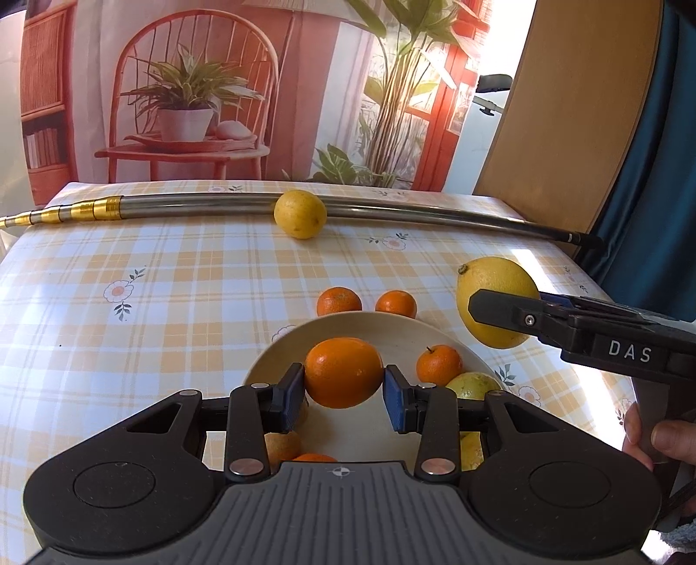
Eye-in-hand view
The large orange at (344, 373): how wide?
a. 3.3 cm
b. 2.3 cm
a.
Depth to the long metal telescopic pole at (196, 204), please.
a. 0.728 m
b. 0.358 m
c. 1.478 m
b.
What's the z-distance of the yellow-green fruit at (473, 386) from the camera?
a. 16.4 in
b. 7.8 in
b.
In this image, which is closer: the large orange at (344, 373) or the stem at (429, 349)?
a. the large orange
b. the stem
a.
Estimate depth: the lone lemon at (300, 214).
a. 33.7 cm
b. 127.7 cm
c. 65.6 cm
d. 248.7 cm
a.
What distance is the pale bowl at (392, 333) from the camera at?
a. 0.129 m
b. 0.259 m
b.
